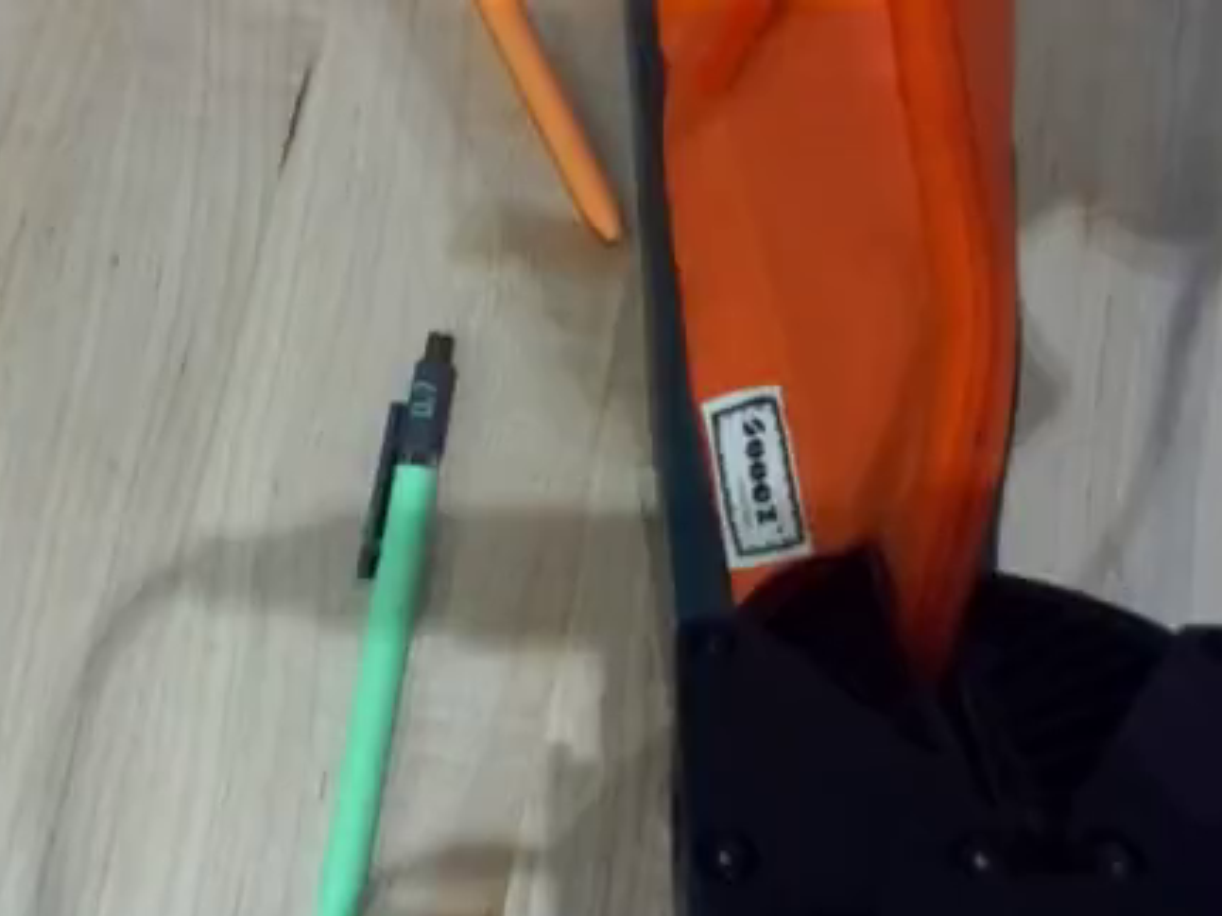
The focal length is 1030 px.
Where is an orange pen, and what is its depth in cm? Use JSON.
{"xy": [579, 182], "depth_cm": 26.2}
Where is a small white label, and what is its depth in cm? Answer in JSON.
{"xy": [749, 426], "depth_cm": 21.4}
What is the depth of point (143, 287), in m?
0.255
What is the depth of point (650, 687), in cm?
25.4
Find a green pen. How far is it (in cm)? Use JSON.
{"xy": [401, 509], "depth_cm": 24.6}
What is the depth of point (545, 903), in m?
0.245
